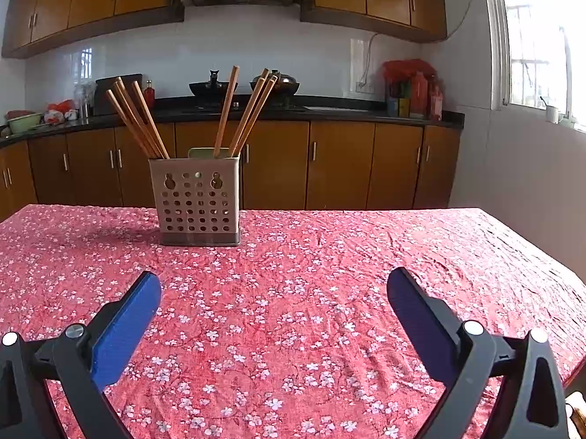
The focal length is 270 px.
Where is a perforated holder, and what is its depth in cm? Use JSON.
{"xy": [195, 188], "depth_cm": 38.7}
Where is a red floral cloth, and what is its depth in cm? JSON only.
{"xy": [275, 353], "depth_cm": 23.5}
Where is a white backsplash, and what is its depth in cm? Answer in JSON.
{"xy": [325, 56], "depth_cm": 192.4}
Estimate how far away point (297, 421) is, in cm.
16.3
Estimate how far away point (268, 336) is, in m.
0.26
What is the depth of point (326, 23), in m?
1.81
